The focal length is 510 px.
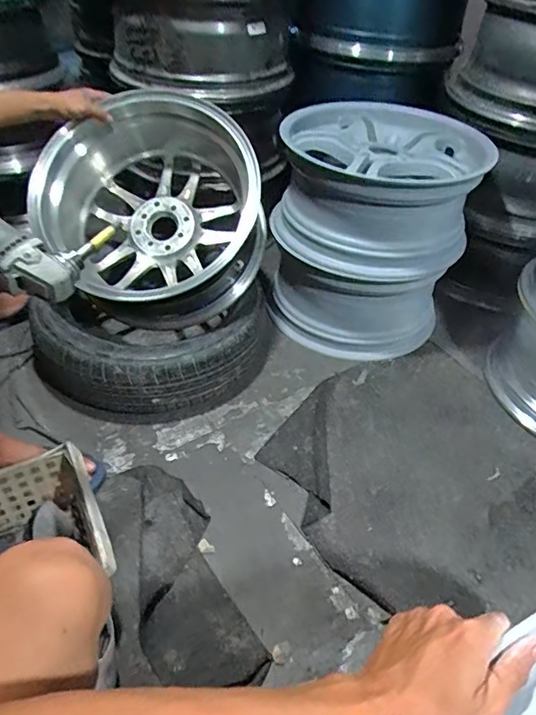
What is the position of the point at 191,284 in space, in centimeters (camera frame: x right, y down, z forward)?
(-14.8, -14.0, 97.5)

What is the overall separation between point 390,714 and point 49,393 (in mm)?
943

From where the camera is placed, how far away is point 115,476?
0.952 metres

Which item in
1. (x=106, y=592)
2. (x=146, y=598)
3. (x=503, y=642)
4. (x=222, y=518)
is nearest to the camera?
(x=503, y=642)

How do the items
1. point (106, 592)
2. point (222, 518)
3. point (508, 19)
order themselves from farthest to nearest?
point (508, 19)
point (222, 518)
point (106, 592)

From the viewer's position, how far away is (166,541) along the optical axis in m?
0.846

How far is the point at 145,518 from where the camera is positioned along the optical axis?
86.5cm

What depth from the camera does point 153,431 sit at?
103.2 cm

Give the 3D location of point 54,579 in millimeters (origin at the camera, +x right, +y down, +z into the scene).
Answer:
(-160, 167, 380)

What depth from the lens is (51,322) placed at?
3.319ft

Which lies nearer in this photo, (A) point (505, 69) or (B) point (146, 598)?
(B) point (146, 598)

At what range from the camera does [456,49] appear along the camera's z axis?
136.7 cm

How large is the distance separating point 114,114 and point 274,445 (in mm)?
777

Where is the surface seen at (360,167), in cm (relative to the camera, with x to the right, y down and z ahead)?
(18.6, -38.2, 102.0)

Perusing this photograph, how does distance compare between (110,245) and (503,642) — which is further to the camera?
(110,245)

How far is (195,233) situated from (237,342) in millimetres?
309

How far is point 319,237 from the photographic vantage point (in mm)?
1172

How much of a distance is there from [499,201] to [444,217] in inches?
10.18

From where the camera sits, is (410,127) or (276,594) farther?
(410,127)

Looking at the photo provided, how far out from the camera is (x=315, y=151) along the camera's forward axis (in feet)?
3.824

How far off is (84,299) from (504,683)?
108.1 cm

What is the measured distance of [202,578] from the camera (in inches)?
31.92

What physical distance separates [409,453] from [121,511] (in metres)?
0.556
